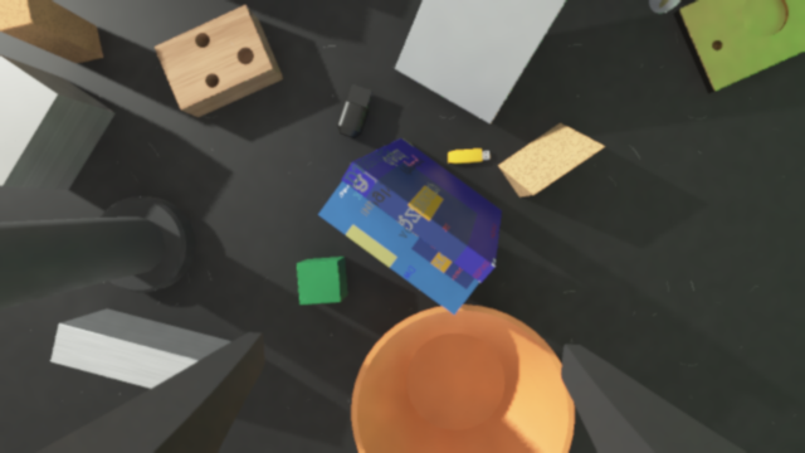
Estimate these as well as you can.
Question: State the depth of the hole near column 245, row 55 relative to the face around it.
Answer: 1.1cm.

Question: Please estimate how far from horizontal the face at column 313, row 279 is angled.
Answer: 0 degrees.

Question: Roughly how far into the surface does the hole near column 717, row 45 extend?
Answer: 0.8cm.

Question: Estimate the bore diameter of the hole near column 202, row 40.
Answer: 1.3cm.

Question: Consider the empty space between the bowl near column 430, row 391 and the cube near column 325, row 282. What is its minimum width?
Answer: 5.4cm.

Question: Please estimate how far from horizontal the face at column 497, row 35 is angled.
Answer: 36 degrees.

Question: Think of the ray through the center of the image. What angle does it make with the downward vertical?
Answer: 3 degrees.

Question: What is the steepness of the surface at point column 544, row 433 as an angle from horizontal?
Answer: 63 degrees.

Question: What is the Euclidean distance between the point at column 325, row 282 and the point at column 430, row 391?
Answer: 14.6cm.

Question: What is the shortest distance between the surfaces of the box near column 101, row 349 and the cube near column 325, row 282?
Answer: 8.3cm.

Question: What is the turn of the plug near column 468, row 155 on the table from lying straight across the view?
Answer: 4 degrees.

